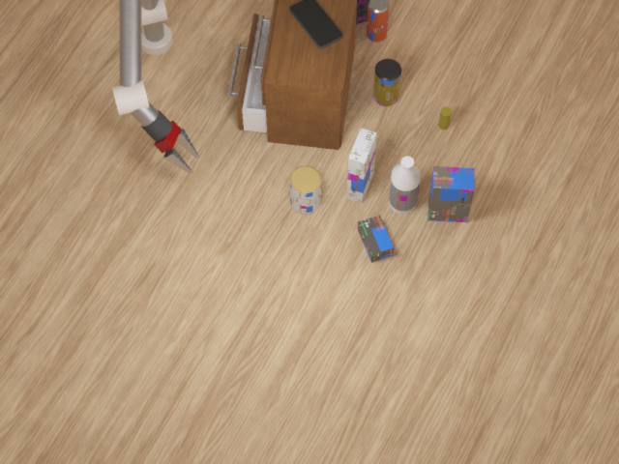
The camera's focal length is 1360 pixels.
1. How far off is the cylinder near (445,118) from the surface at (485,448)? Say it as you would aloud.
eighty-three centimetres
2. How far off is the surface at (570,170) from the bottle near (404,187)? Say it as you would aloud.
forty-five centimetres
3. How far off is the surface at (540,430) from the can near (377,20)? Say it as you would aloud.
one hundred ten centimetres
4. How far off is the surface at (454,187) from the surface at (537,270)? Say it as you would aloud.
twenty-nine centimetres
